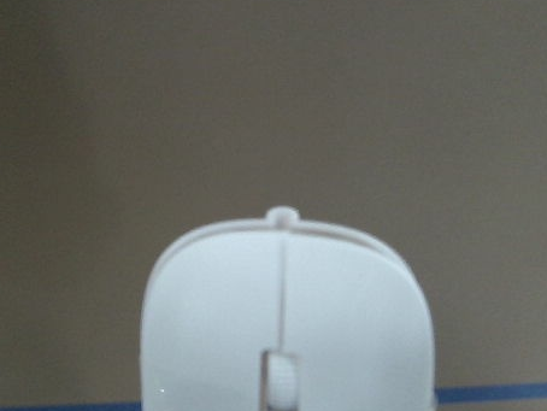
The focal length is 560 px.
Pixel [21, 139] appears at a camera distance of 23.0 centimetres.
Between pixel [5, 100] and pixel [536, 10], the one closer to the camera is pixel [5, 100].
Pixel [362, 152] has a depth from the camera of 27.2 centimetres.
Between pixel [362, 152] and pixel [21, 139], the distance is 15.5 centimetres.
